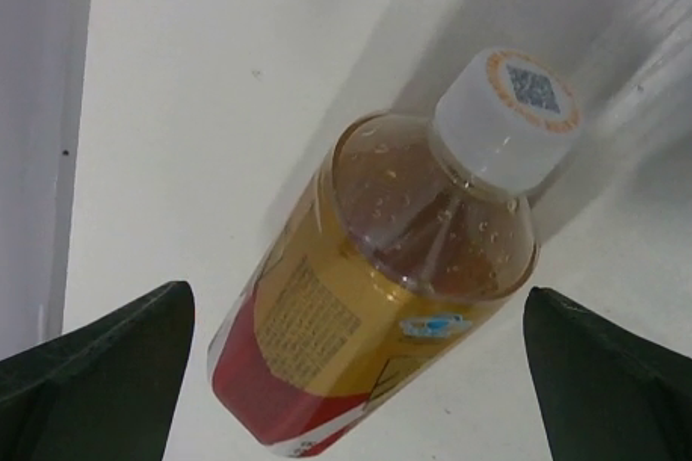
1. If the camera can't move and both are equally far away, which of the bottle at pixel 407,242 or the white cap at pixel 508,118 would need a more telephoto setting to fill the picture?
The white cap.
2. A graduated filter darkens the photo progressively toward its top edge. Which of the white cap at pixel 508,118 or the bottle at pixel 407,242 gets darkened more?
The white cap.
